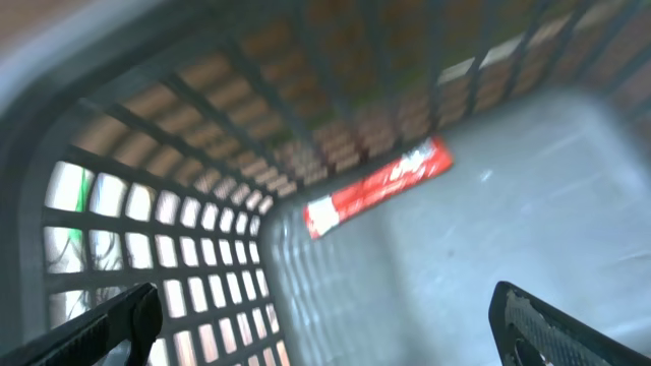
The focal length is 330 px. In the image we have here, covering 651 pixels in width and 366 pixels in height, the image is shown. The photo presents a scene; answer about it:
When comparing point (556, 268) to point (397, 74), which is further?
point (556, 268)

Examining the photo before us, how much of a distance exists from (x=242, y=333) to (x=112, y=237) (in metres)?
0.130

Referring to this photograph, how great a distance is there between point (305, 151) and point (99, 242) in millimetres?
152

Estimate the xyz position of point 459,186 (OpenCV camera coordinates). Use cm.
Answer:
(12.8, 0.3, 31.6)

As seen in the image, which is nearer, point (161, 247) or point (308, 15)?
point (308, 15)

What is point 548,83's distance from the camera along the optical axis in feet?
0.996

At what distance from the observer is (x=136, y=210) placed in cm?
20.5

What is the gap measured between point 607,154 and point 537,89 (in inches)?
3.22

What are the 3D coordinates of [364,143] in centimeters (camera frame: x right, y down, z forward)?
(3.4, -3.5, 29.2)

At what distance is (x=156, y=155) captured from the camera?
202mm

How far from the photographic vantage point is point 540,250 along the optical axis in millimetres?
286

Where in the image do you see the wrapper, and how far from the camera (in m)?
[376,188], 0.330 m

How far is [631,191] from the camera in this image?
0.278 metres

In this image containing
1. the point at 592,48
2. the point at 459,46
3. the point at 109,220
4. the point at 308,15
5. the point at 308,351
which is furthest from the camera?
the point at 308,351

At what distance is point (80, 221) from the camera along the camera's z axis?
16.8 cm

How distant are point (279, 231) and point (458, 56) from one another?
0.236m

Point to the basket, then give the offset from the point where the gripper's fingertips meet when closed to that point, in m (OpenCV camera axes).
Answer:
(204, 133), offset (-0.073, -0.064, 0.106)

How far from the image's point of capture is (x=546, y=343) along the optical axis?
0.071 metres

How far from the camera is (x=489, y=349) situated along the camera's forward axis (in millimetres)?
281
